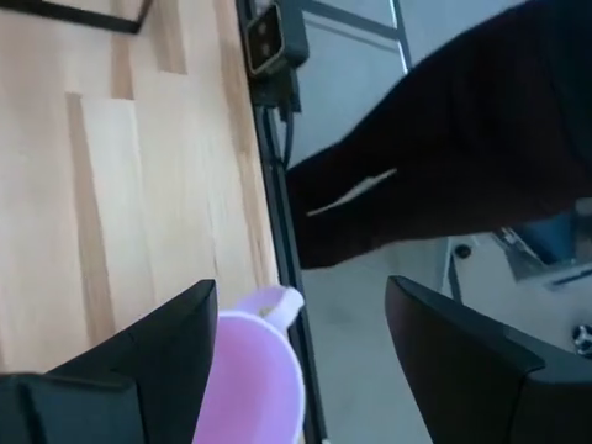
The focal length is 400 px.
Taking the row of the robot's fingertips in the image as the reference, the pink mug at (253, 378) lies below it.
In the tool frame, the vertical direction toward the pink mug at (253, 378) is down.
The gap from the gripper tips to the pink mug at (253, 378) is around 13.5 cm.
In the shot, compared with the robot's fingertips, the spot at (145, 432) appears lower.
